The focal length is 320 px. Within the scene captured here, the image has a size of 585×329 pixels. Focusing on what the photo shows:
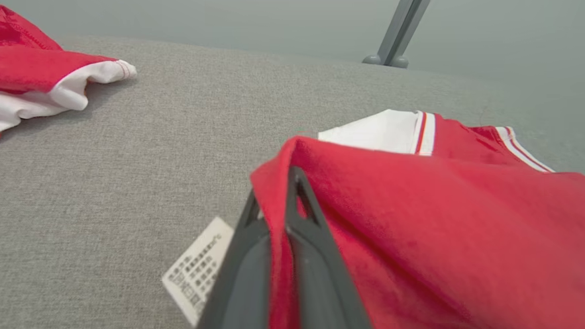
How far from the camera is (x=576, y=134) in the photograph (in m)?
0.40

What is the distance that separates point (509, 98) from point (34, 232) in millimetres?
520

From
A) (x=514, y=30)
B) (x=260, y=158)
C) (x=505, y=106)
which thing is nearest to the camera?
(x=260, y=158)

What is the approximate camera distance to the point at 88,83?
0.28 metres

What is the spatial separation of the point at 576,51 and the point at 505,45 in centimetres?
19.7

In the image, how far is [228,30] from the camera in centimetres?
62.9

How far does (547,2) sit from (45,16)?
3.285 ft

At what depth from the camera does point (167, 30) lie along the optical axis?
610 millimetres

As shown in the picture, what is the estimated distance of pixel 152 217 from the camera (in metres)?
0.20

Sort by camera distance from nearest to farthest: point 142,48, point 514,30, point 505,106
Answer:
point 142,48 → point 505,106 → point 514,30

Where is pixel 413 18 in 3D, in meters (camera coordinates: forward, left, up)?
(0.669, -0.254, 0.309)

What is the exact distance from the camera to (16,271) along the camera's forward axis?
17.0 centimetres

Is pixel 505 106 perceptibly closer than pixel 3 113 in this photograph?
No

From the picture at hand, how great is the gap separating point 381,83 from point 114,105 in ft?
0.93

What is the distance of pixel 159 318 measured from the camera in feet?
0.55

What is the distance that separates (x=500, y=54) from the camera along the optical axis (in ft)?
2.46

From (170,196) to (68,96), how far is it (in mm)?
108

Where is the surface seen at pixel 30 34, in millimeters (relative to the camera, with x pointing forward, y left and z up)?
(279, 238, 119)

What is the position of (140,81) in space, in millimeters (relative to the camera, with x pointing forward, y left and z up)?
(295, 141, 78)

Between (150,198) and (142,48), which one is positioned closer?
(150,198)

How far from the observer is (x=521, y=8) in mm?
667

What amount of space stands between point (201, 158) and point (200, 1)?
461mm

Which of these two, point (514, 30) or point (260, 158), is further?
point (514, 30)
